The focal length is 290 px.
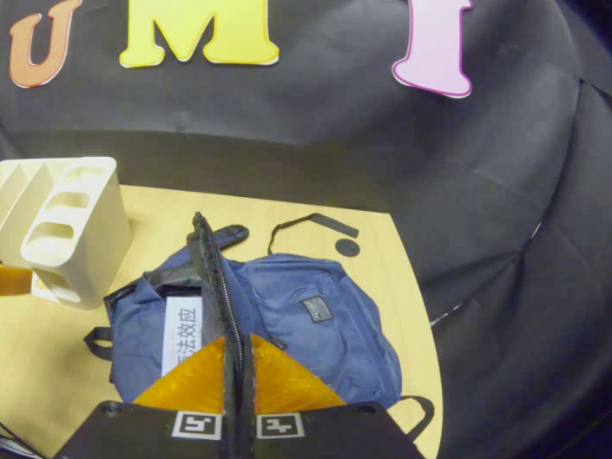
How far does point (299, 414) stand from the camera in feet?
0.229

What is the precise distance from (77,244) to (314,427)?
410mm

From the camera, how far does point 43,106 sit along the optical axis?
44.9cm

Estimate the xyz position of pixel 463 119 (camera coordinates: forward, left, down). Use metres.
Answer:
(0.517, -0.362, -0.266)

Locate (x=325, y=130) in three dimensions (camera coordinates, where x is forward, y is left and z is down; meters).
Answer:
(0.572, -0.051, -0.234)

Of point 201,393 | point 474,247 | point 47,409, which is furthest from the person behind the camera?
point 474,247

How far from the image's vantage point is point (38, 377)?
0.797 feet

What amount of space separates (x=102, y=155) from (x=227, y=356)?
0.760 metres

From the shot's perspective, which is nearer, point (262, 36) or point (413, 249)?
point (262, 36)

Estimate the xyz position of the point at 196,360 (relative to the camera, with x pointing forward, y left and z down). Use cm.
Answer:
(10.5, 4.4, 6.5)

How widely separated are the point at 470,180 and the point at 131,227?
0.815 metres

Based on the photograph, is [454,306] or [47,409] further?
[454,306]

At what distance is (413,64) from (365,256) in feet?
1.531

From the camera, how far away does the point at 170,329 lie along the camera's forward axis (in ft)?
1.086

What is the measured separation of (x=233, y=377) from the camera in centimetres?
9.7

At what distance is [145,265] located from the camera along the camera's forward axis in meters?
0.492

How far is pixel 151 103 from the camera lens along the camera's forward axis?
1.704ft

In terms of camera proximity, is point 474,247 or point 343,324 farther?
point 474,247

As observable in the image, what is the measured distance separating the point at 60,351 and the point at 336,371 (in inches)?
17.29

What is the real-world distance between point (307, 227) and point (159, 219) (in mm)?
347

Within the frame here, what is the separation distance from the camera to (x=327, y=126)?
1.853 ft

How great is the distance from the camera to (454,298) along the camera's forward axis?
80.7 centimetres

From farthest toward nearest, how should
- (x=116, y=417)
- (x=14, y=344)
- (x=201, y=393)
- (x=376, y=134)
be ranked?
(x=376, y=134)
(x=14, y=344)
(x=201, y=393)
(x=116, y=417)
